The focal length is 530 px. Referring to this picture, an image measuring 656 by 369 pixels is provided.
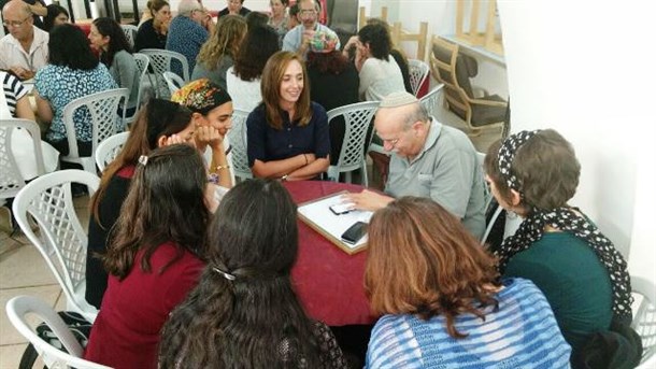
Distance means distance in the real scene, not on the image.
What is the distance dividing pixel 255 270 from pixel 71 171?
54.6 inches

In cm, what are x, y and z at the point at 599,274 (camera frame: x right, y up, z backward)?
(74, -25, -144)

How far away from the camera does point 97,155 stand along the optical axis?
235 centimetres

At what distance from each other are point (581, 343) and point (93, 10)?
7.87 m

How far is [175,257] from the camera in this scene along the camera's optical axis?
4.66ft

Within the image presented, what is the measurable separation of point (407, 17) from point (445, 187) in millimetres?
4494

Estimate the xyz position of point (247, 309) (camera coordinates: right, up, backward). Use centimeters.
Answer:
(-17, -27, -113)

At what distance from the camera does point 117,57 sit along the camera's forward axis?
4.12 m

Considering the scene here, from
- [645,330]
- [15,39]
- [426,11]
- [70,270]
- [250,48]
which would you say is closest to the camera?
[645,330]

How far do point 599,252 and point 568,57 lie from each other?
0.83 meters

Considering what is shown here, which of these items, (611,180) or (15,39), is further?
(15,39)

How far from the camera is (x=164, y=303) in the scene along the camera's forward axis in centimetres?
141

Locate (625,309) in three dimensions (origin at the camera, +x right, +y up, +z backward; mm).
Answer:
(853, -358, -1517)

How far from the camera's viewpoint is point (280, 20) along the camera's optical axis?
219 inches

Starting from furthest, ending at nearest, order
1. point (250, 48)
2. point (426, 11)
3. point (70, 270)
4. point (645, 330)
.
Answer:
1. point (426, 11)
2. point (250, 48)
3. point (70, 270)
4. point (645, 330)

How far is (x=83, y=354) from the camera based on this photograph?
161 centimetres

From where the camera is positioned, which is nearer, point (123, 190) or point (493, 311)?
point (493, 311)

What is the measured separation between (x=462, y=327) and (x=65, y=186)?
1757mm

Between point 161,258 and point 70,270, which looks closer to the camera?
point 161,258

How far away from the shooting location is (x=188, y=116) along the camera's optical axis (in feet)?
6.93

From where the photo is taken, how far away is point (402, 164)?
242cm

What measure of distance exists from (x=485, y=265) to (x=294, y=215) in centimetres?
47

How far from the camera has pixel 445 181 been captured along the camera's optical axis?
222 centimetres
